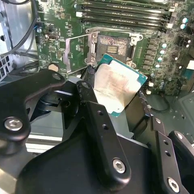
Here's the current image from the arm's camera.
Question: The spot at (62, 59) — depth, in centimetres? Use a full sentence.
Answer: The spot at (62, 59) is at a depth of 31.9 centimetres.

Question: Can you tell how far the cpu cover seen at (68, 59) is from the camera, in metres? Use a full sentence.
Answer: From where the picture was taken, the cpu cover seen at (68, 59) is about 0.317 metres away.

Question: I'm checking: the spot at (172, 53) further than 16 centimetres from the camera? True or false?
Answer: True

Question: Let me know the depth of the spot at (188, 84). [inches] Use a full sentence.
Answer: The distance between the lens and the spot at (188, 84) is 12.3 inches.

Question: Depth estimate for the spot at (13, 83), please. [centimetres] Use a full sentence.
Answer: Measured from the camera, the spot at (13, 83) is 8.1 centimetres away.

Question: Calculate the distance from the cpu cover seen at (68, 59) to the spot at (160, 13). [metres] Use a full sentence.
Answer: A string stretched from the cpu cover seen at (68, 59) to the spot at (160, 13) would measure 0.183 metres.

